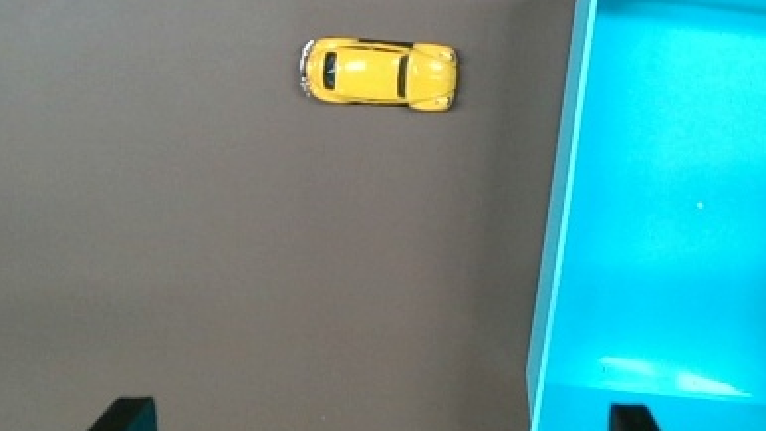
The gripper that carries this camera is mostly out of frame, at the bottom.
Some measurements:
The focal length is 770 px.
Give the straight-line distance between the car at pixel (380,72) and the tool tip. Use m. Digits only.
0.381
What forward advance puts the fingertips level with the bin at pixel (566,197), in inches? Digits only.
12.0
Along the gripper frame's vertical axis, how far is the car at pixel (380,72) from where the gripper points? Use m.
0.063 up
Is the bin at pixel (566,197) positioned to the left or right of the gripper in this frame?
right
